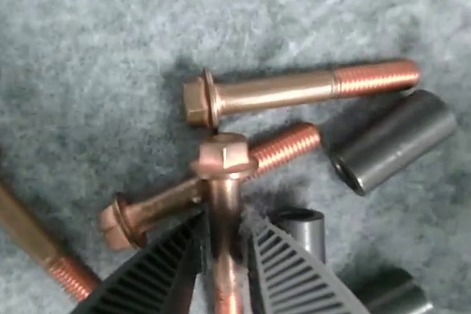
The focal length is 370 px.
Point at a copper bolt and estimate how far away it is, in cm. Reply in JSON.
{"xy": [209, 101], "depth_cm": 11.0}
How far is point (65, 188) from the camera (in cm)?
12.1
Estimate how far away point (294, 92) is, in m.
0.115
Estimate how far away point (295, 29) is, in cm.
12.1
